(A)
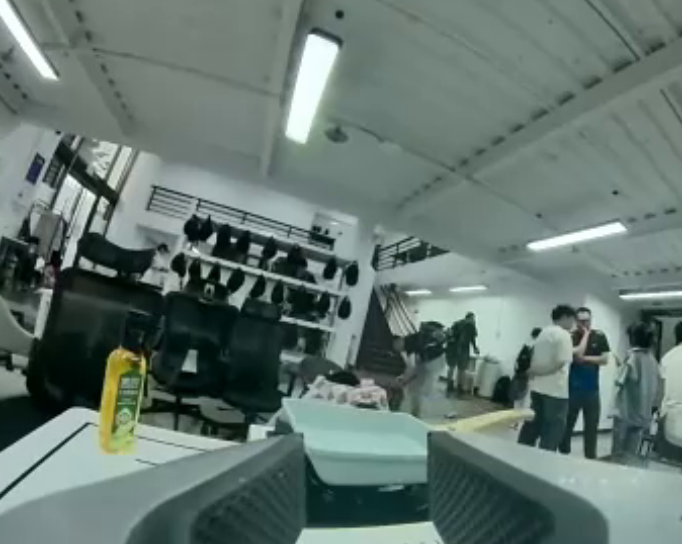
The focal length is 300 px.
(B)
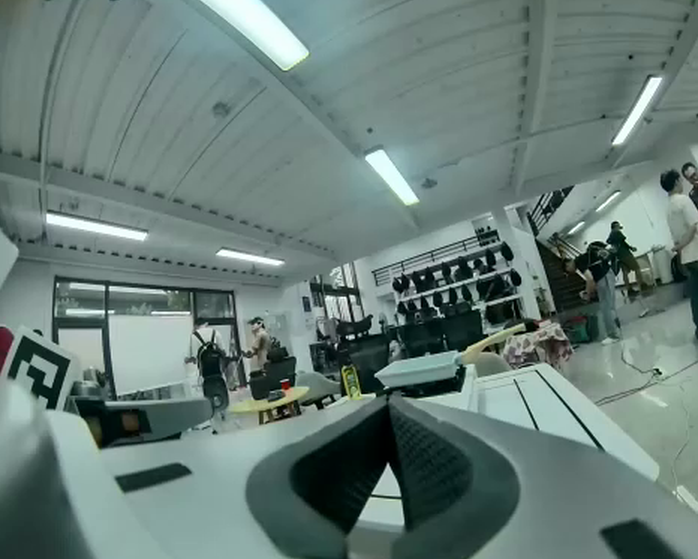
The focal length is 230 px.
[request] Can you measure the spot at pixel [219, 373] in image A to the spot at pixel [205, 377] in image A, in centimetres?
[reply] 10 centimeters.
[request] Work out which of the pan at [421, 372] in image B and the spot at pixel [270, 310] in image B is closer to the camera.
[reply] The pan at [421, 372] in image B.
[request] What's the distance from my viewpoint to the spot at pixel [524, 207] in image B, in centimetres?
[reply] 481 centimeters.
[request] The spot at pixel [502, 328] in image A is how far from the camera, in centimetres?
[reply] 500 centimeters.
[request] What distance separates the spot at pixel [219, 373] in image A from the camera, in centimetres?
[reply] 194 centimeters.
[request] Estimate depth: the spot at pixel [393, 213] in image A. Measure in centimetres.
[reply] 420 centimeters.
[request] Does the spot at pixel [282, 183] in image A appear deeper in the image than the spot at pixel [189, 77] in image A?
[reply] Yep.
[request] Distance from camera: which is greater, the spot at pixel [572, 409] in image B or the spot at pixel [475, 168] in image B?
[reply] The spot at pixel [475, 168] in image B.
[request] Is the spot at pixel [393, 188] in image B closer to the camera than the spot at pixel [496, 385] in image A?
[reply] Yep.
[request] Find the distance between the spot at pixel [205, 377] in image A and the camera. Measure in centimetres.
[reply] 190 centimeters.
